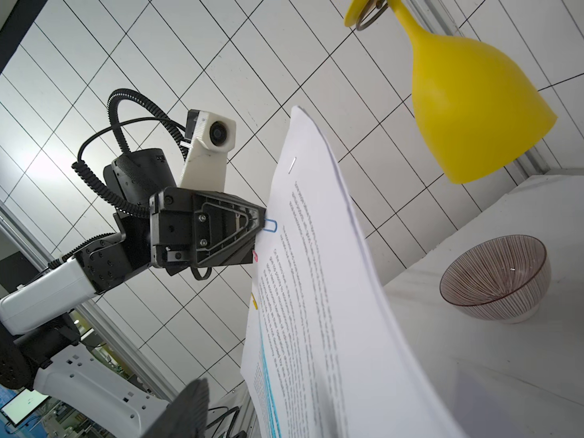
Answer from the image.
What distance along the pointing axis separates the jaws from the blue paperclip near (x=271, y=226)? 0.123 m
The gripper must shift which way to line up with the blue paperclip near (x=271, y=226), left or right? left
